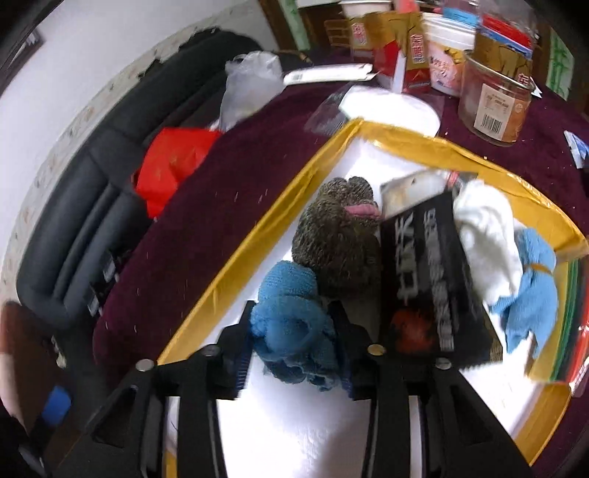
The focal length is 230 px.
which farther pixel [166, 116] vs pixel [392, 142]: pixel [166, 116]
pixel [359, 204] observed depth: 5 in
closer: pixel [129, 177] or pixel [367, 286]: pixel [367, 286]
est. distance pixel [166, 116] to pixel [129, 177]: 12 in
pixel [176, 222] observed depth: 8 in
pixel [300, 407] distance to camera: 4 in
